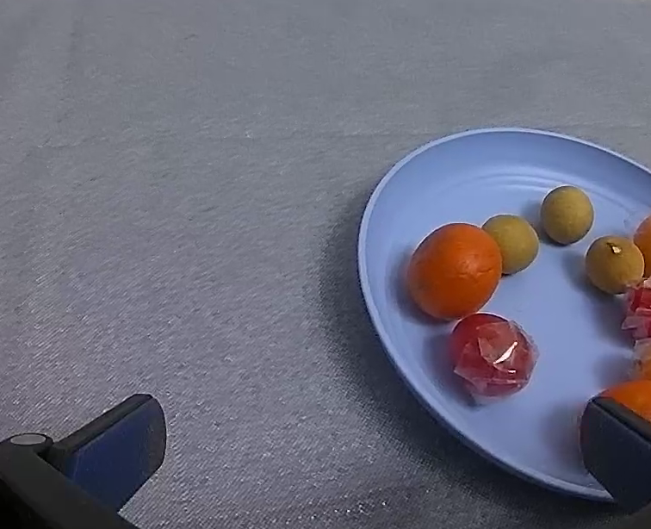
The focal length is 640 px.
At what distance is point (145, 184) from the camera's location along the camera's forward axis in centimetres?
29.1

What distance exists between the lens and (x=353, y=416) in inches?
8.85

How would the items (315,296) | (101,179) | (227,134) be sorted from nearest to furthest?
(315,296) → (101,179) → (227,134)

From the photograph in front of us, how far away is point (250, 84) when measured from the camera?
35.3 centimetres

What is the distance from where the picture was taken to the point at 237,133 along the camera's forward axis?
32.4 cm

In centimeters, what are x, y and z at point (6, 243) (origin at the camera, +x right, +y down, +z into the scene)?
(-13.9, -0.8, 25.4)

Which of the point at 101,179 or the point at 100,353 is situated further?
the point at 101,179

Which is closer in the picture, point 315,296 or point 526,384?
point 526,384

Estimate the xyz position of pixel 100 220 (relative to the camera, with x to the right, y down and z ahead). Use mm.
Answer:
(-100, -19, 272)

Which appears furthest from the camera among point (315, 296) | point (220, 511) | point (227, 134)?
point (227, 134)

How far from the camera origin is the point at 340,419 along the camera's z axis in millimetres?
224

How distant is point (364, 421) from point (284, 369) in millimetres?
36

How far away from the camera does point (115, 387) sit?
8.64 inches

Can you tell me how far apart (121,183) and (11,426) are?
5.09 inches

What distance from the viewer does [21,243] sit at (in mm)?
256

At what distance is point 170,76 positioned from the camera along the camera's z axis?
1.144 feet

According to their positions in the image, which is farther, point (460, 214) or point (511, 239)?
point (460, 214)

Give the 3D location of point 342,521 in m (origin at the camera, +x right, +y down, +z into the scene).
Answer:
(0.004, 0.083, 0.197)

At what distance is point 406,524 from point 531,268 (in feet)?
0.445

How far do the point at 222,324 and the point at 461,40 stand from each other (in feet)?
0.925

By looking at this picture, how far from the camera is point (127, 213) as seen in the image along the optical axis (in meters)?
0.277

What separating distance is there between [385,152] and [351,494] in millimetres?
185

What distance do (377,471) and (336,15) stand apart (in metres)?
0.317
